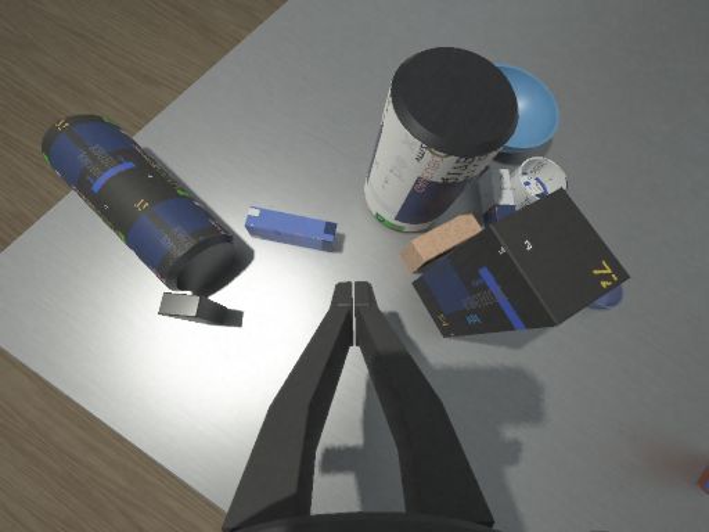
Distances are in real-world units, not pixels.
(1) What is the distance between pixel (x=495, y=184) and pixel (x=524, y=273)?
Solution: 15.7 centimetres.
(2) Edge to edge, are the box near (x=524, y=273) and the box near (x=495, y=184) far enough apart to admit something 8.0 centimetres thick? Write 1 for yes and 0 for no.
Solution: 0
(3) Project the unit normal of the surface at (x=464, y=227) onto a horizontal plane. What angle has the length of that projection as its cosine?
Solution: 90°.
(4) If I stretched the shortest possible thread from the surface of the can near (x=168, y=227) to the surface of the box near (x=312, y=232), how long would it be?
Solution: 1.2 centimetres.
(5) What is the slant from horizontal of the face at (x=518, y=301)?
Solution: 90°.
